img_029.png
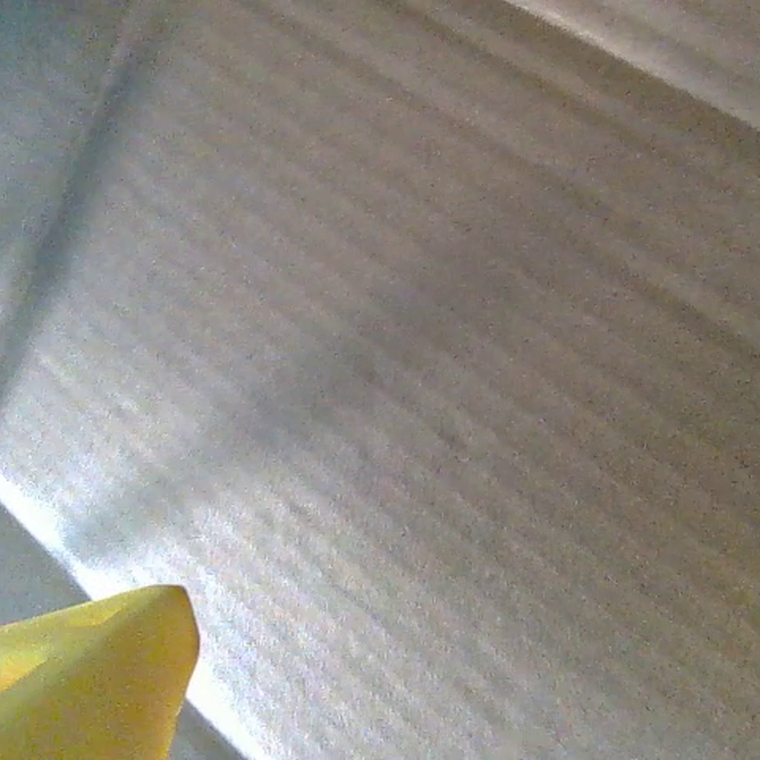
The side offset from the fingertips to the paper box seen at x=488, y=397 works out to 1 mm to the right.
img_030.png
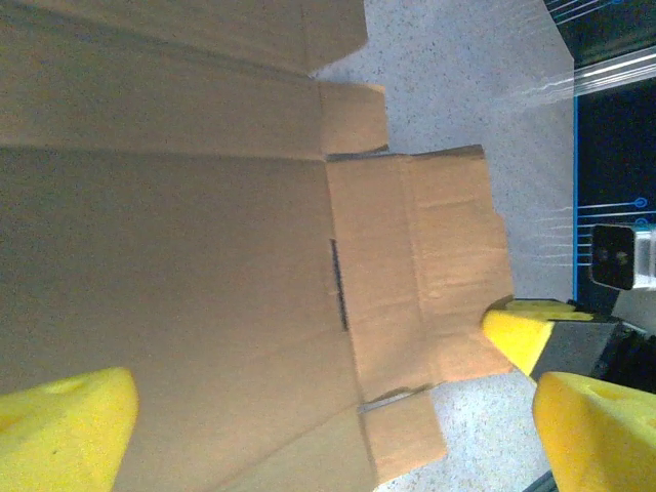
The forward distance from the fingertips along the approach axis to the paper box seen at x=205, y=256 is 101 mm.
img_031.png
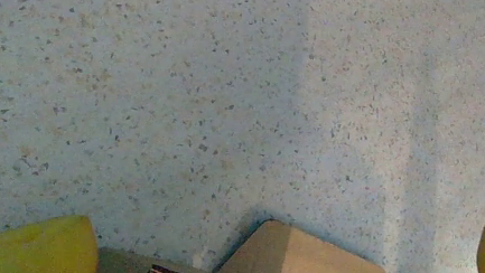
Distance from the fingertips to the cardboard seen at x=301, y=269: 170 mm.
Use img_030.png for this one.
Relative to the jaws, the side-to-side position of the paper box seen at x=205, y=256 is 63 mm to the left.
